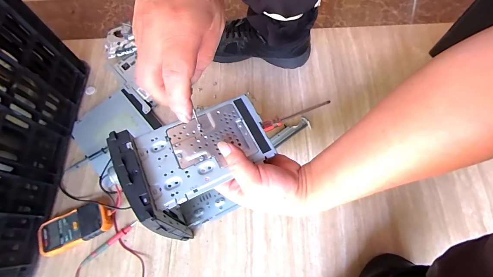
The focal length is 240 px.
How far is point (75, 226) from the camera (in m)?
0.425
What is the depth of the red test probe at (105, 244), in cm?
43.4
